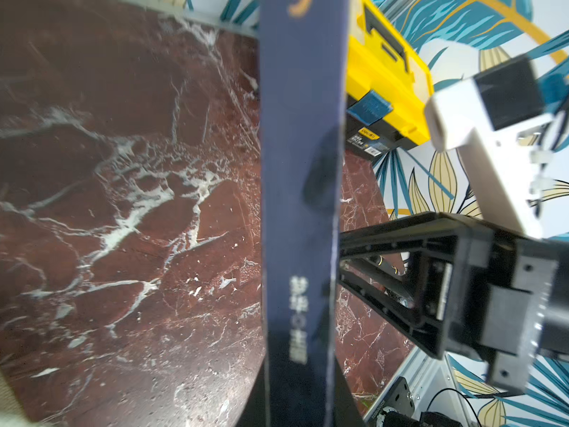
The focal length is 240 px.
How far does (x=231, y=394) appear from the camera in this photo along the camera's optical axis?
0.316 meters

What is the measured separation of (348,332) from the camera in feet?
1.476

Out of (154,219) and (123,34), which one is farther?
(123,34)

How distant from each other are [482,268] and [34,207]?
37.7cm

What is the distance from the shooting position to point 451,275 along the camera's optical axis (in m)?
0.114

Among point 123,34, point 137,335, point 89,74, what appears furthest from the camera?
point 123,34

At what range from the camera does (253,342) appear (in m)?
0.346

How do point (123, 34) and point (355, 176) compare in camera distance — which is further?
point (355, 176)

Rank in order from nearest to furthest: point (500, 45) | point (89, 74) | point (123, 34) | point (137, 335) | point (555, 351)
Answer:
point (555, 351), point (137, 335), point (89, 74), point (123, 34), point (500, 45)

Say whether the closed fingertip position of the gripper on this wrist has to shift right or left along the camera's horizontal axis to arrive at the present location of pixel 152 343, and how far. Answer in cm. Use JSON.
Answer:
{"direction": "left", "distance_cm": 15.6}

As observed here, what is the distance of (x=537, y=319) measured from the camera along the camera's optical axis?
0.096 metres

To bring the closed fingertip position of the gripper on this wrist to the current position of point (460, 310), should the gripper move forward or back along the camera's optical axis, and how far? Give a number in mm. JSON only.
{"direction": "forward", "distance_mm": 20}

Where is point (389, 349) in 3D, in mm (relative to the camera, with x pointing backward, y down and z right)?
(-505, 277, 229)

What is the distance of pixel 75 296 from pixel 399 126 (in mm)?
543

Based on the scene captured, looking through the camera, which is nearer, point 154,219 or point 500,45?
point 154,219

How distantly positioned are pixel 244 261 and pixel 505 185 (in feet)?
1.021

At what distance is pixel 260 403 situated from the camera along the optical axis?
0.063 meters

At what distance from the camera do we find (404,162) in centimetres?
61.9

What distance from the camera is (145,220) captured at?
30.6 cm

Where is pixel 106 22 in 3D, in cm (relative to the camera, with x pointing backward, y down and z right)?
(-33.0, -23.7, -23.5)

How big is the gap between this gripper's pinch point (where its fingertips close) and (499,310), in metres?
0.092

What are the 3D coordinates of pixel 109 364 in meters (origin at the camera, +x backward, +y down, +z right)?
(-0.259, 0.147, -0.180)

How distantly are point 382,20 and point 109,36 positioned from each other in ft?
1.421

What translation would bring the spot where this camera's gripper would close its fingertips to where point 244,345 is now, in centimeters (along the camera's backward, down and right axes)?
(-24.3, 12.3, -6.1)

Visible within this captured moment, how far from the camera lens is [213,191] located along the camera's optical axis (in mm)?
361

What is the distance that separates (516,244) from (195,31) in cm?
49.4

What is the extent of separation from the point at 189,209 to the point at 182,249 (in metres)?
0.052
